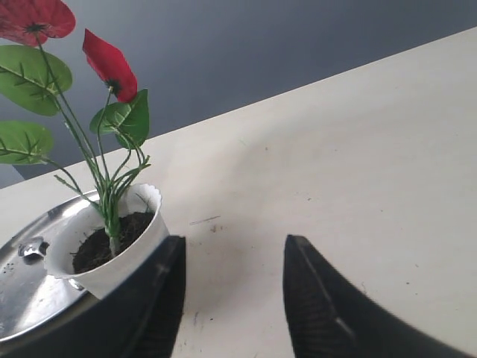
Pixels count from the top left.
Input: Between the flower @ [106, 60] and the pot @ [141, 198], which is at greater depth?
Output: the flower
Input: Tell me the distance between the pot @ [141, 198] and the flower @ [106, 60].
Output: approx. 8.1 inches
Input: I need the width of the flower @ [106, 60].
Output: approx. 1.7 inches
